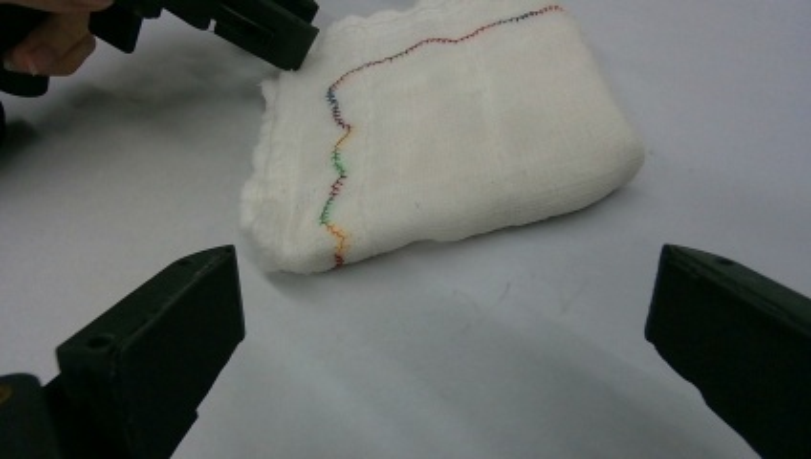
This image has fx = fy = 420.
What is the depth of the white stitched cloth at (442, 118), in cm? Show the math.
Real size ≈ 13.9 cm
Endpoints: (255, 163), (603, 81)
Size in pixels = sqrt((603 - 255)^2 + (163 - 81)^2) = 358 px
Distance = focal length * real size / size in pixels = 420 * 13.9 / 358 = 16.3 cm
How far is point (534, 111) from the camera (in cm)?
15.5
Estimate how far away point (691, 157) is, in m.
0.15
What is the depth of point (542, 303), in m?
0.13
